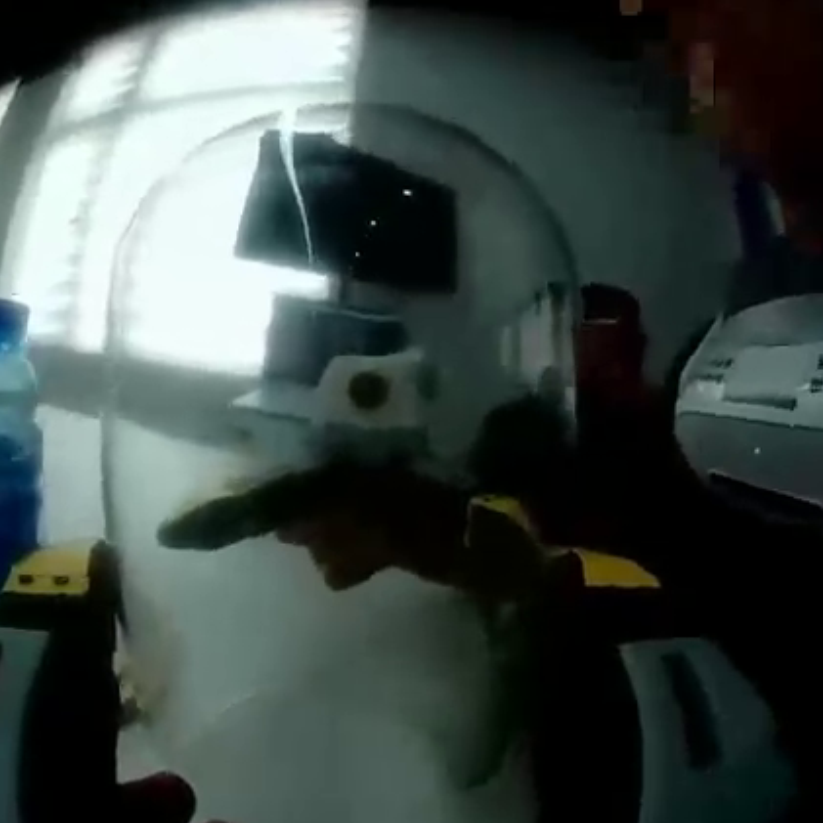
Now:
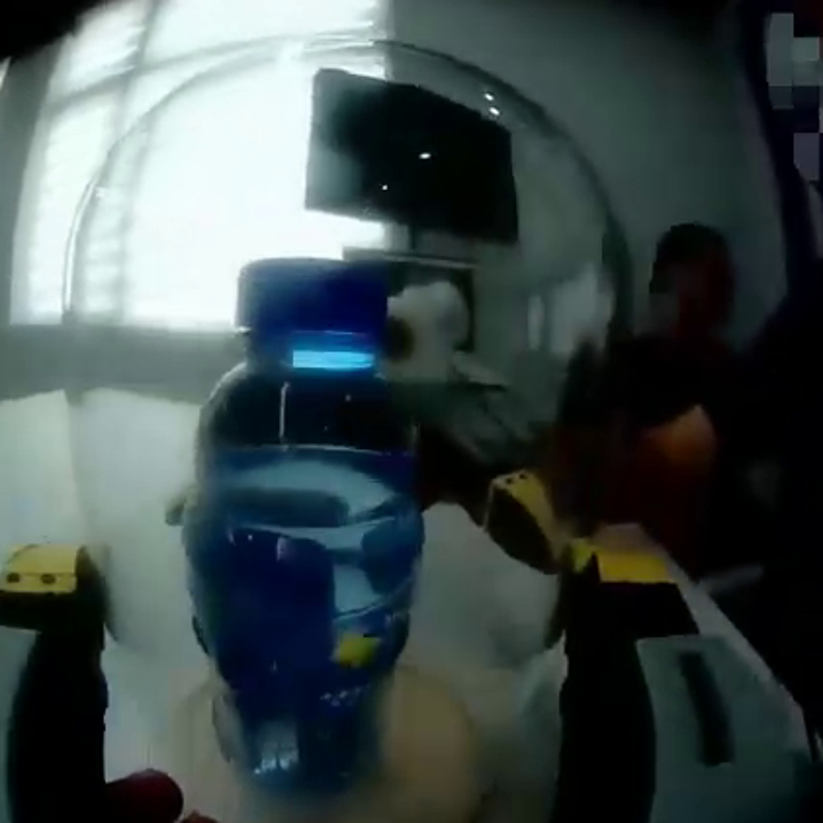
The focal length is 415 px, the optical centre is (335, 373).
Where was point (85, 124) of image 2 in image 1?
[79, 154]
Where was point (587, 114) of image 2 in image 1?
[540, 169]
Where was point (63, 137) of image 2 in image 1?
[58, 165]
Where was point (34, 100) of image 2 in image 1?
[36, 125]
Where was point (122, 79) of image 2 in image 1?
[116, 114]
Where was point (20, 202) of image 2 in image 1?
[15, 221]
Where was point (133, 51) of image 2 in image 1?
[129, 89]
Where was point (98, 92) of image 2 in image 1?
[95, 125]
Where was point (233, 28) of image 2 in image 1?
[219, 76]
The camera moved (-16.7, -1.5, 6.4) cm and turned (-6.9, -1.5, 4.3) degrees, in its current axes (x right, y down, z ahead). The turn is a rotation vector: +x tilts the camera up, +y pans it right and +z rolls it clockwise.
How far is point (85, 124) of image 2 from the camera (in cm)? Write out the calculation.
Same point in image 1: (79, 154)
Lens distortion: too large to triangulate
Depth ≈ 147.1 cm
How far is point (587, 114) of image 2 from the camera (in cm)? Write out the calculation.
Same point in image 1: (540, 169)
Lens distortion: too large to triangulate
Depth ≈ 97.7 cm
